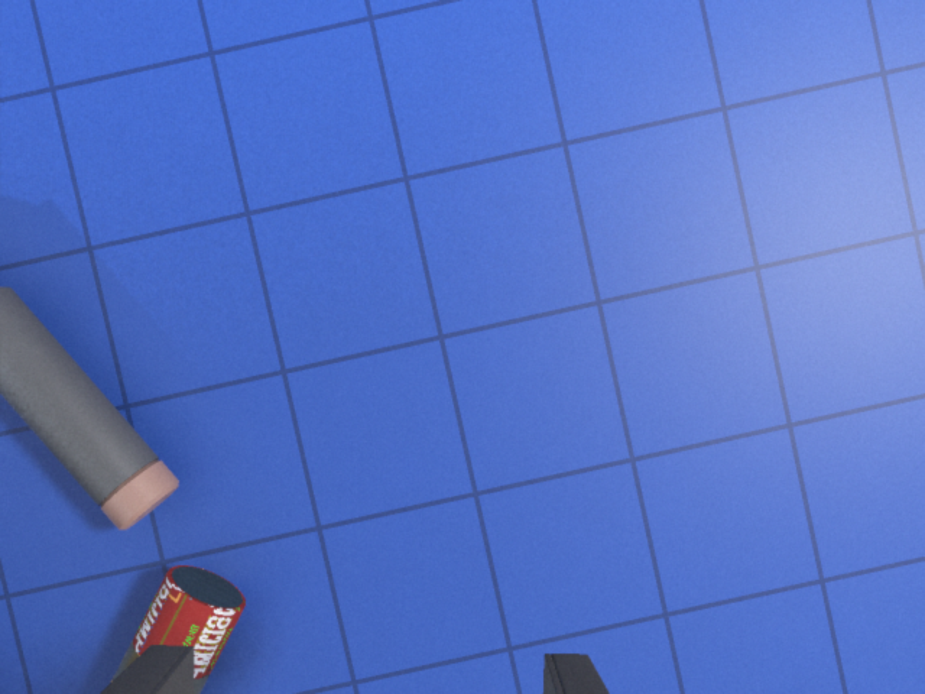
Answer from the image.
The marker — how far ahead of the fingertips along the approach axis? 3.1 inches.
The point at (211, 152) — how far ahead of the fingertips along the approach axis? 3.7 inches.
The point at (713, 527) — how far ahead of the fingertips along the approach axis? 3.7 inches.
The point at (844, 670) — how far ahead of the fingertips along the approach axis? 3.7 inches.
